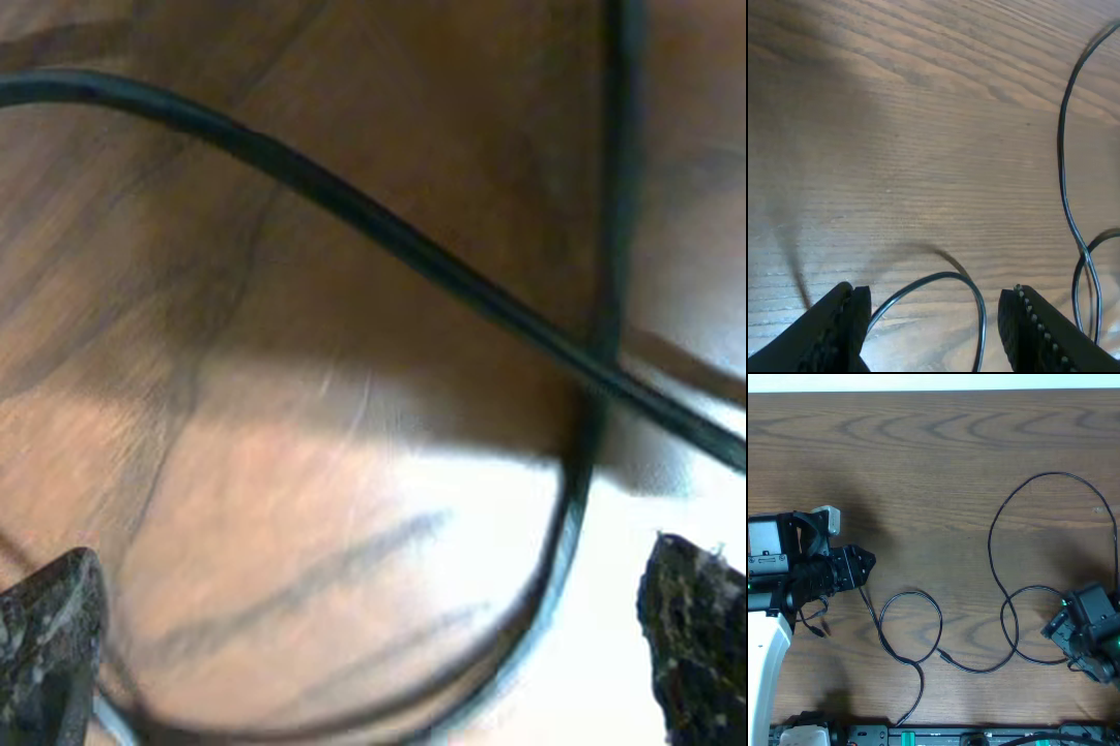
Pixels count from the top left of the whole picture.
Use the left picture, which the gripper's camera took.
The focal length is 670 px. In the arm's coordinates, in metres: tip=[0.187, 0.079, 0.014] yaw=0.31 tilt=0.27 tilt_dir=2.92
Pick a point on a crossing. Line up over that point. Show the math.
Crossing: at (593, 384)
Spot straight below the gripper: (398, 514)
Error right in the picture ≈ 0.031 m
Error up in the picture ≈ 0.028 m
Picture right, in the arm's axes = (cos(yaw), sin(yaw)) = (cos(0.31), sin(0.31)) = (0.952, 0.305)
Picture up, in the arm's axes = (-sin(yaw), cos(yaw)) = (-0.305, 0.952)
Move = error right · picture right + error up · picture up = 0.031 · (0.952, 0.305) + 0.028 · (-0.305, 0.952) = (0.021, 0.036) m
Target = tip + move = (0.187, 0.079) + (0.021, 0.036) = (0.208, 0.115) m
Length of the move = √(0.021² + 0.036²) = 0.042 m
Lined up before moving (within 0.02 m)? 0.042 ≥ 0.02, so no
